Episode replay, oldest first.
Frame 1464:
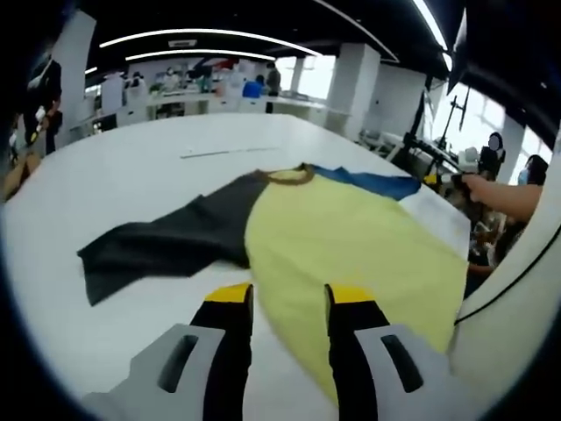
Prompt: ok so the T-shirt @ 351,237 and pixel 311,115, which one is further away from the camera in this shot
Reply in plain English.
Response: Between the T-shirt @ 351,237 and pixel 311,115, the one lying at greater depth is pixel 311,115.

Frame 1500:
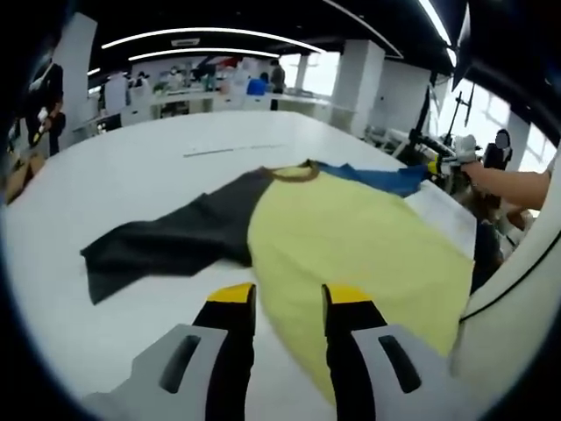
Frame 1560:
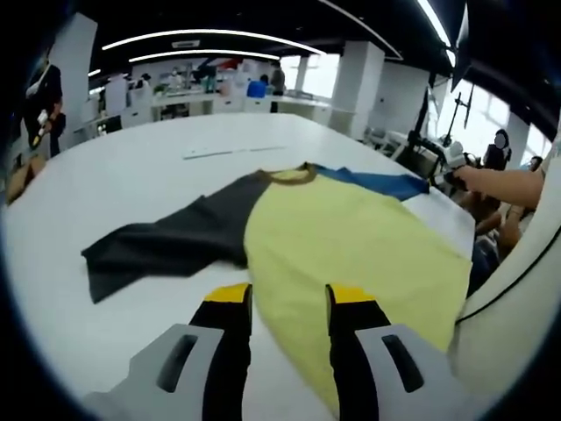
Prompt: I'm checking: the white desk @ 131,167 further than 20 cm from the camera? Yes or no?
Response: Yes

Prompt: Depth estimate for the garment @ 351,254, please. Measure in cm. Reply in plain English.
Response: The scene depth at the garment @ 351,254 is 23.3 cm.

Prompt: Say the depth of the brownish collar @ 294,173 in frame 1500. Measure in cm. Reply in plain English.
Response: The camera sees the brownish collar @ 294,173 in frame 1500 at a depth of 37.0 cm.

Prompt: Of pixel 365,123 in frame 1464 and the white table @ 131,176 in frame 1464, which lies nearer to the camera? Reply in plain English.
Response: Checking pixel 365,123 in frame 1464 against the white table @ 131,176 in frame 1464, the one with less depth is the white table @ 131,176 in frame 1464.

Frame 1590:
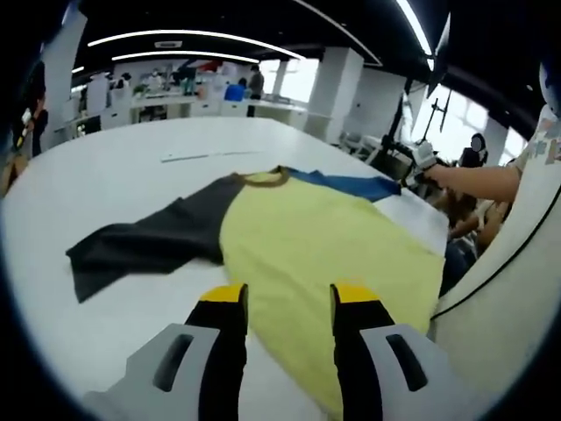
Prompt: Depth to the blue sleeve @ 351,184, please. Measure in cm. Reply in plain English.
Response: The depth of the blue sleeve @ 351,184 is 48.4 cm.

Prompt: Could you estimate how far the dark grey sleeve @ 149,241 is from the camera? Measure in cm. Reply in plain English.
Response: Looking through the camera, the dark grey sleeve @ 149,241 is about 17.2 cm away.

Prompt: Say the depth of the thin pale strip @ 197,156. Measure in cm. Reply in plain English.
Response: The thin pale strip @ 197,156 is at a depth of 42.9 cm.

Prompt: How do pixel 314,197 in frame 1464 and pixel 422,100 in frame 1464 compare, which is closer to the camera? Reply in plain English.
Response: In the comparison between pixel 314,197 in frame 1464 and pixel 422,100 in frame 1464, the closer to the camera is pixel 314,197 in frame 1464.

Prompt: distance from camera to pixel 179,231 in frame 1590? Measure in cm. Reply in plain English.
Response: The image puts pixel 179,231 in frame 1590 at a depth of 22.1 cm.

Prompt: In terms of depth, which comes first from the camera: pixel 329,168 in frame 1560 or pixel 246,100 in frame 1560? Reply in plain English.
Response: Between pixel 329,168 in frame 1560 and pixel 246,100 in frame 1560, the lens is nearest to pixel 329,168 in frame 1560.

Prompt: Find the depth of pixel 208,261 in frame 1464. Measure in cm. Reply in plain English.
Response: Pixel 208,261 in frame 1464 has a depth from the camera of 18.4 cm.

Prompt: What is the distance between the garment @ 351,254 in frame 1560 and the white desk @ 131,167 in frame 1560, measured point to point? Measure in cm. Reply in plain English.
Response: The distance of the garment @ 351,254 in frame 1560 from the white desk @ 131,167 in frame 1560 is about 51.3 cm.

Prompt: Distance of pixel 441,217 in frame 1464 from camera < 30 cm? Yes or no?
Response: No

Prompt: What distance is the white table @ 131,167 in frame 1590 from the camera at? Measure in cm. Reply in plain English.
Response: The distance between the lens and the white table @ 131,167 in frame 1590 is 32.2 cm.

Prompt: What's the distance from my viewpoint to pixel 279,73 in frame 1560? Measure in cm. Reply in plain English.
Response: Pixel 279,73 in frame 1560 lies at roughly 346.3 cm from the camera.

